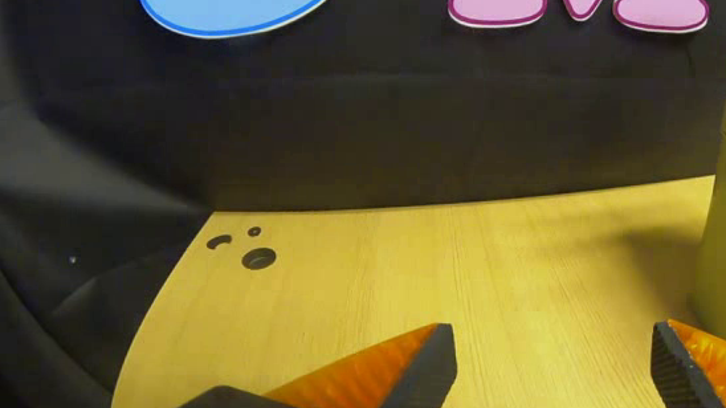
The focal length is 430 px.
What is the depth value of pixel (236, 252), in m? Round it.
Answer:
0.61 metres
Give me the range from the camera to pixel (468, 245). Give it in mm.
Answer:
546 millimetres
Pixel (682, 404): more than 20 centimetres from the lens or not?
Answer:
No
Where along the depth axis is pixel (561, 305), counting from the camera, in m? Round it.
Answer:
0.42 metres
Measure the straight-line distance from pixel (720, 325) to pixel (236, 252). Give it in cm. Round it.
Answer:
61 centimetres
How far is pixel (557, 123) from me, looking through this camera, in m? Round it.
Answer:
0.50 metres
